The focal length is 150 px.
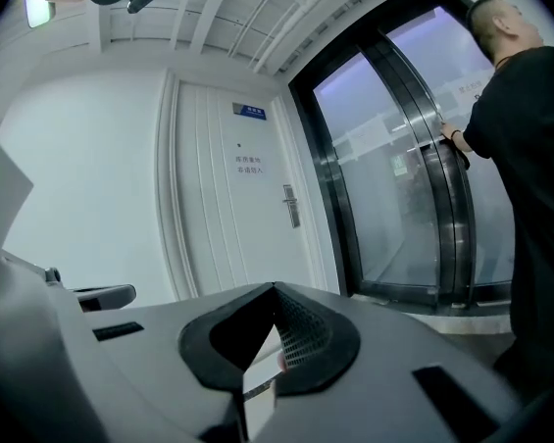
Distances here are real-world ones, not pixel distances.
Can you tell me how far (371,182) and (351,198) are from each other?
219mm

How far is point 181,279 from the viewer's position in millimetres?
620

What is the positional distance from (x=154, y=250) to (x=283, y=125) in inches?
50.22

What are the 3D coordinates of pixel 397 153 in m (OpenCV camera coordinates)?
(0.862, -0.468, 0.815)

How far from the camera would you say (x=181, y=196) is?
690mm

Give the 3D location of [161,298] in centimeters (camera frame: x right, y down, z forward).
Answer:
(-53.8, 37.2, 55.0)

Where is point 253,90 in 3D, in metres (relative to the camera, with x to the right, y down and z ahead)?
(-0.202, -1.133, 0.997)

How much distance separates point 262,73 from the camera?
1.09 meters

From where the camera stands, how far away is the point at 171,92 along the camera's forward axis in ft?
2.01

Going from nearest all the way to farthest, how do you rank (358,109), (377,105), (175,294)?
(175,294), (377,105), (358,109)

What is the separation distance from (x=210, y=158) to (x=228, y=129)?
0.898 feet

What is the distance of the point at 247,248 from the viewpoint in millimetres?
882

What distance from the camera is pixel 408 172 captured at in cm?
79.0

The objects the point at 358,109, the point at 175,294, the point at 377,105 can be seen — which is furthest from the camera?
the point at 358,109

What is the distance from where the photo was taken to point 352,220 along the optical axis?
1.22m

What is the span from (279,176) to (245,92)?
0.80 meters

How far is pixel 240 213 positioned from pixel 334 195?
34.58 inches

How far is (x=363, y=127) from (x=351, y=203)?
2.110ft

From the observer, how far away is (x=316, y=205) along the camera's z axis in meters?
1.21

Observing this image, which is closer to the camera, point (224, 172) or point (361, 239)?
point (224, 172)

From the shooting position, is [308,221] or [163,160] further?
[308,221]

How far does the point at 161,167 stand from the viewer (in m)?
0.60

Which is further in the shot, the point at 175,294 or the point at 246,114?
the point at 246,114
